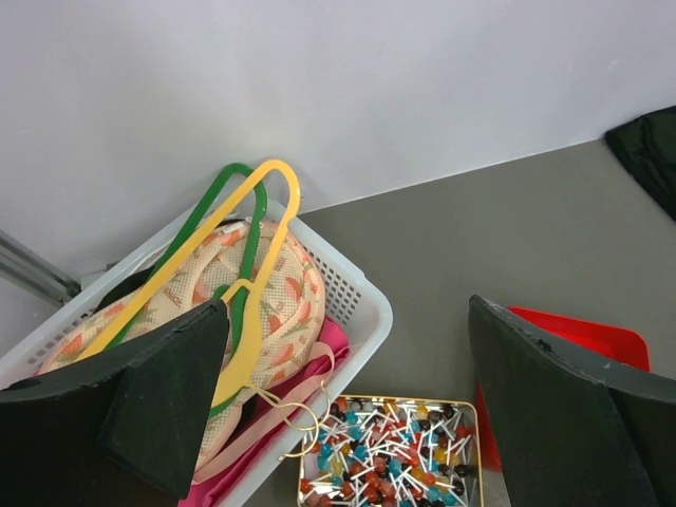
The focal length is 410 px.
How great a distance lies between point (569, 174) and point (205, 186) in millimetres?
565

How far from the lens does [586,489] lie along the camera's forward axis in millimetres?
75

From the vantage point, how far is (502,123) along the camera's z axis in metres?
0.572

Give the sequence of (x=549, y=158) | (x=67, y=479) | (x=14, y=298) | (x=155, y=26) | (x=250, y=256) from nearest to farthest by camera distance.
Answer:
(x=67, y=479)
(x=155, y=26)
(x=250, y=256)
(x=14, y=298)
(x=549, y=158)

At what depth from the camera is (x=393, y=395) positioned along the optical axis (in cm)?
50.4

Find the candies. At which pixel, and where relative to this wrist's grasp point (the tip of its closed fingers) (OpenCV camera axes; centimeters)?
(391, 449), offset (5.3, 20.1, 31.4)

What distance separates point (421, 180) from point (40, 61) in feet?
1.584

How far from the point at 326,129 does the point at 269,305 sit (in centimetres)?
20.8

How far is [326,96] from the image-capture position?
426 millimetres

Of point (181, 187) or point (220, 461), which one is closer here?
point (220, 461)

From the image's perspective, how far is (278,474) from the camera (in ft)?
1.506

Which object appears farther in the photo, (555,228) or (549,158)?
(549,158)

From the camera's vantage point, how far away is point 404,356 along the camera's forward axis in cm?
52.6

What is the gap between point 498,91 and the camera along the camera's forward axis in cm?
50.8

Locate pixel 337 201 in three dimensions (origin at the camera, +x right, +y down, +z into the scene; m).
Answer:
(-0.009, -0.078, 0.612)

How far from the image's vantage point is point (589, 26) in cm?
46.1

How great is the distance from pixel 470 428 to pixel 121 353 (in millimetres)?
454

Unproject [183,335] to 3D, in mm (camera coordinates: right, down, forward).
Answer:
(-43, 22, 110)
